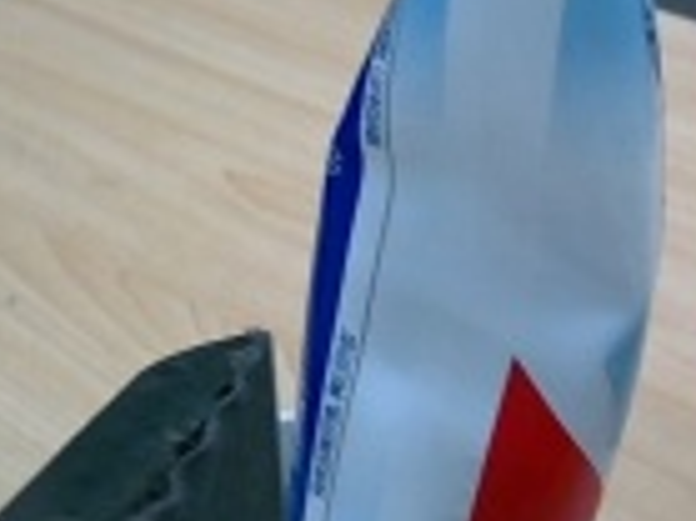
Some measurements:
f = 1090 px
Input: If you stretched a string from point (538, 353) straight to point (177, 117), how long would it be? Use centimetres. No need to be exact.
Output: ~31 cm
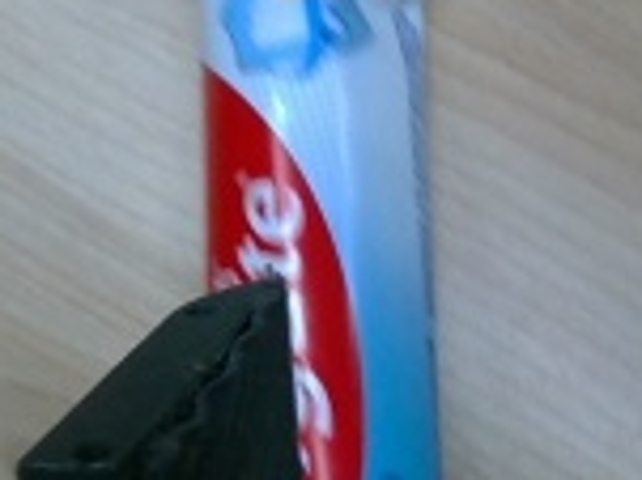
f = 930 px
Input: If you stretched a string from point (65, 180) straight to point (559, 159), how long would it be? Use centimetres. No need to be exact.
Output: ~10 cm
